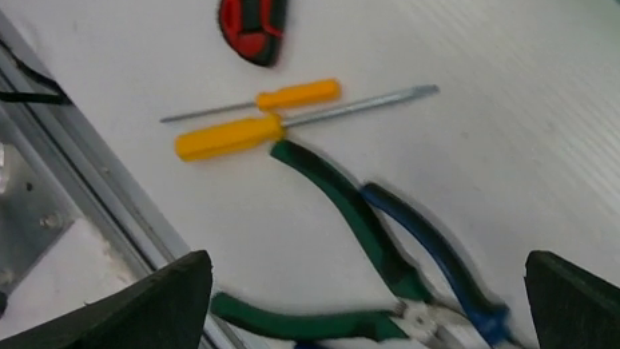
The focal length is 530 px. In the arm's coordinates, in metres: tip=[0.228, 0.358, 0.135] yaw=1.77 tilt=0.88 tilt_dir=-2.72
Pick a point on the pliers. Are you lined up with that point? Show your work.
Pliers: pixel (406, 261)
Going straight down, the gripper lands at: (433, 229)
Offset right in the picture ≈ -0.016 m
Offset up in the picture ≈ -0.019 m
Picture right, in the arm's axes = (cos(yaw), sin(yaw)) = (cos(1.77), sin(1.77)) = (-0.198, 0.980)
Picture up, in the arm's axes = (-sin(yaw), cos(yaw)) = (-0.980, -0.198)
Move = offset right · picture right + offset up · picture up = -0.016 · (-0.198, 0.980) + (-0.019) · (-0.980, -0.198) = (0.022, -0.012) m
Goal = tip + move = (0.228, 0.358) + (0.022, -0.012) = (0.250, 0.346) m
Length of the move = √(0.022² + (-0.012)²) = 0.025 m
Lined up (within 0.02 m)? 0.025 ≥ 0.02, so no
